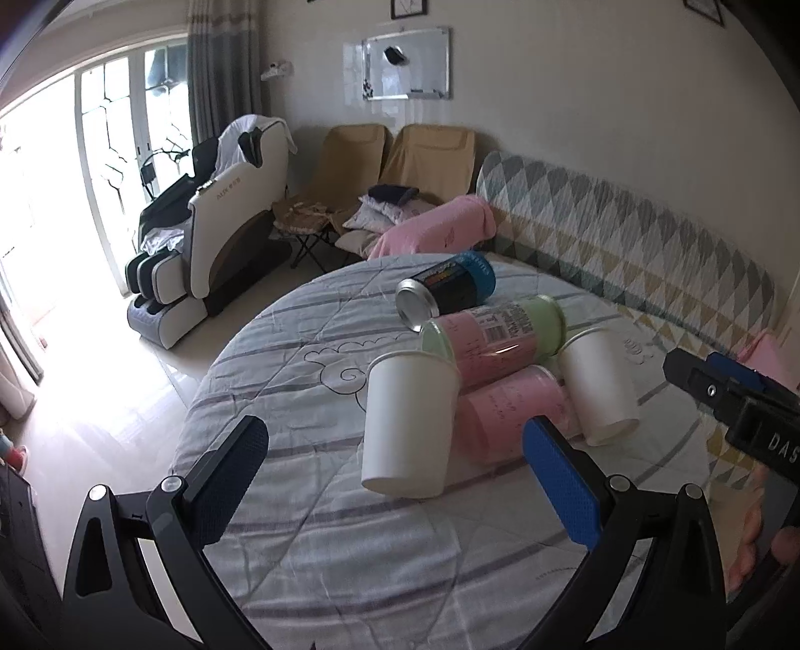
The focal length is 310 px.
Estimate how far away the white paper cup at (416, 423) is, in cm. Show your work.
True size ~ 5.5 cm
Edge pixels: (365, 421), (452, 426)
Apparent size = sqrt((452 - 365)**2 + (426 - 421)**2) = 87 px
Depth = focal length * true size / apparent size = 310 * 5.5 / 87 = 19.6 cm
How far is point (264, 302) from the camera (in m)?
1.62
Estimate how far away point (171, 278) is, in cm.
119.5
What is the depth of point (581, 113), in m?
0.88
